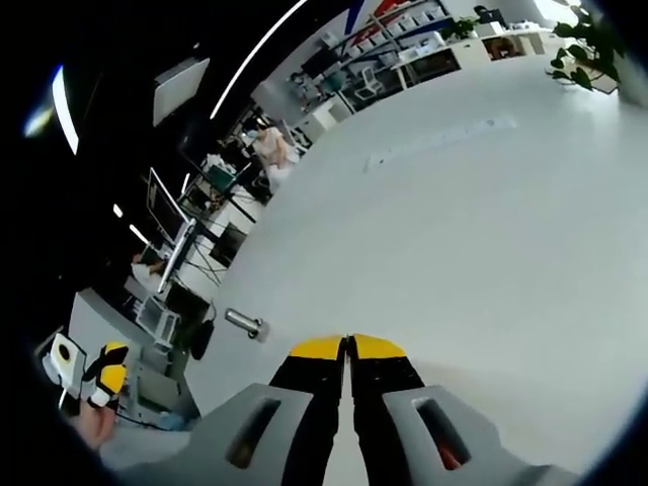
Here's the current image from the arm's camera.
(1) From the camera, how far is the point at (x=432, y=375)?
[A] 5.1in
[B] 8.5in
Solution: A
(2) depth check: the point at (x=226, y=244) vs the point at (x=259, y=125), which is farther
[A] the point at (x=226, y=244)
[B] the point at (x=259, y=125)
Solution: B
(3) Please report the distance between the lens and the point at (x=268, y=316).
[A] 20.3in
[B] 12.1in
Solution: B
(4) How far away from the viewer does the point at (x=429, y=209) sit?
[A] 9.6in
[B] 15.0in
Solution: A
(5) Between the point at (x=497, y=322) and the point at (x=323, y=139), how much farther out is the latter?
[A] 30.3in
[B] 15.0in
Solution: A
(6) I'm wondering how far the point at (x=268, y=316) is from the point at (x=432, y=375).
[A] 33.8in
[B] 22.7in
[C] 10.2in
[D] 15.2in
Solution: C
